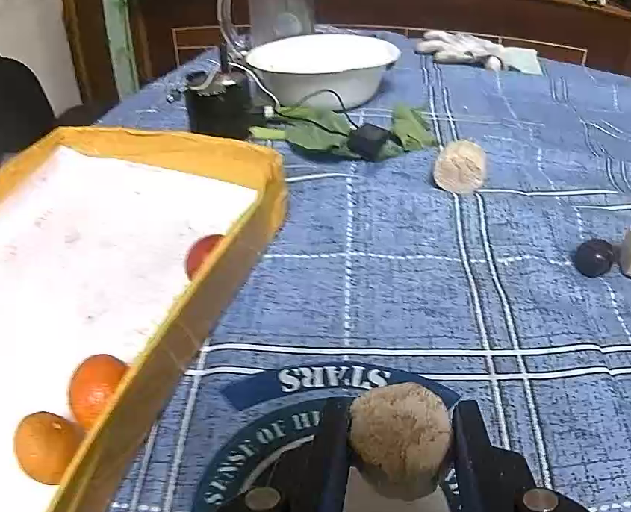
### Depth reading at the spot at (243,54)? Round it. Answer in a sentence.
From where the picture was taken, the spot at (243,54) is about 23 in away.

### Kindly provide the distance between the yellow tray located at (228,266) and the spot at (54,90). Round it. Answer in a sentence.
Measured point to point, the yellow tray located at (228,266) and the spot at (54,90) are 57 in apart.

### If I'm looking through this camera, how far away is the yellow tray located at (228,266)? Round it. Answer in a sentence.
In camera coordinates, the yellow tray located at (228,266) has a depth of 9 in.

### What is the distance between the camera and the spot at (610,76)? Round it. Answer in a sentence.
Along the camera's viewing axis, the spot at (610,76) is 21 in out.

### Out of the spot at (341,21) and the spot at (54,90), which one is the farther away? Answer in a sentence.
When the spot at (341,21) and the spot at (54,90) are compared by camera distance, the farther is the spot at (54,90).

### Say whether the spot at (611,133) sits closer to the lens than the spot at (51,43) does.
Yes

